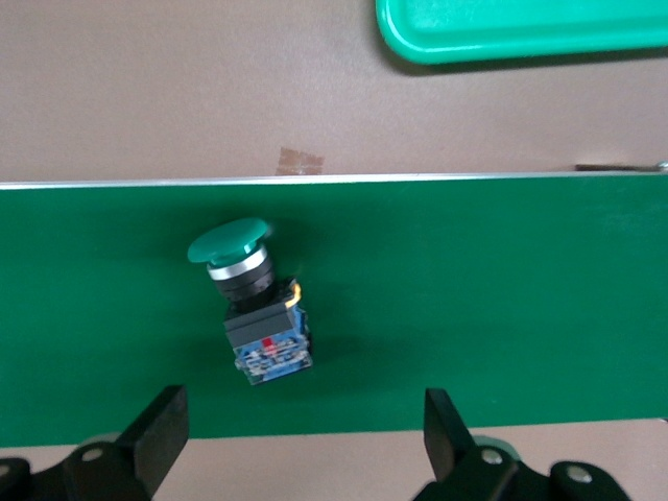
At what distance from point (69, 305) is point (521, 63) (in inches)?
11.96

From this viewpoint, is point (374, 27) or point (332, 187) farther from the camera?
point (374, 27)

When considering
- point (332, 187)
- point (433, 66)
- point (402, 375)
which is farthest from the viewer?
point (433, 66)

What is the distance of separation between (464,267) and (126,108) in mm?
229

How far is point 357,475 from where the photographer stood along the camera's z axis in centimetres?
33.0

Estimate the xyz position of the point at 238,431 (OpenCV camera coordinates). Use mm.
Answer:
(-57, 104, 233)

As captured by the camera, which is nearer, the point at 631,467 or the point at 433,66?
the point at 433,66

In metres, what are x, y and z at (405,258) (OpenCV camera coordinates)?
(0.036, 0.003, 0.214)

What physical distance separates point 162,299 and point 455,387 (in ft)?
0.561

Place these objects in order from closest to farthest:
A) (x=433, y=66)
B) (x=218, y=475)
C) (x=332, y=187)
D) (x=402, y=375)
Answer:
(x=332, y=187), (x=402, y=375), (x=433, y=66), (x=218, y=475)

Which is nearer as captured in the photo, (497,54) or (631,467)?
(497,54)

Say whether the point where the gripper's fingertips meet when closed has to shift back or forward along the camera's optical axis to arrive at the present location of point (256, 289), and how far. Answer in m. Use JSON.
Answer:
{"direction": "forward", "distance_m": 0.021}

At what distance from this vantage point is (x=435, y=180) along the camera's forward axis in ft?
0.674

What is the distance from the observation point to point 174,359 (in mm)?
222

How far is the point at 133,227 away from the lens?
204 mm

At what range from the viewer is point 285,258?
21.1 centimetres

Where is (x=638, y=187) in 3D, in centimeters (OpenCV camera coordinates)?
(15.9, -3.4, 21.1)

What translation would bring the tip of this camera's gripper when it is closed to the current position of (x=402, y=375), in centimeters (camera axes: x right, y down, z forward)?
(4.8, 1.0, 6.6)

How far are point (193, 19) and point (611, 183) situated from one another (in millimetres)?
257

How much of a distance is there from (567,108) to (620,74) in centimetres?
3.9

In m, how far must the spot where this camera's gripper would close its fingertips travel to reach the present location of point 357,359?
0.066

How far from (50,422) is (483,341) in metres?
0.250

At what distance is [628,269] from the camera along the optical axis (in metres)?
0.222

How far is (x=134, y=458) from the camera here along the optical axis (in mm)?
112

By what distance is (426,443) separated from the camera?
145mm

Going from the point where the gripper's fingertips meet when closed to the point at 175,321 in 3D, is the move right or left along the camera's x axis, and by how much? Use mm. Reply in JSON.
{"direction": "left", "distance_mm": 76}

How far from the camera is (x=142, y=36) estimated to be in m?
0.246
